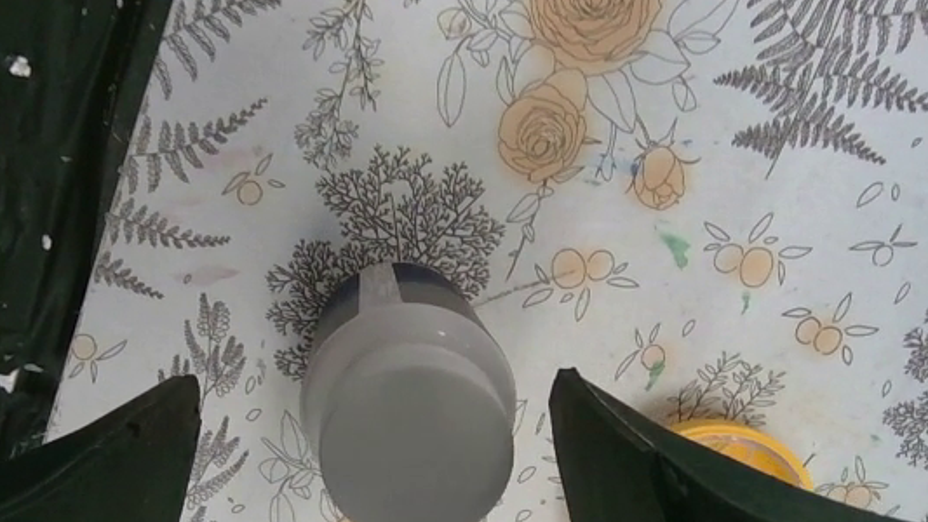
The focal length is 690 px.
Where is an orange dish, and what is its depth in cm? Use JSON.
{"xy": [754, 449], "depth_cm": 21.9}
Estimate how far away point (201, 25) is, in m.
0.197
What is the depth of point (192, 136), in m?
0.204
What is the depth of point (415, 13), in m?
0.198
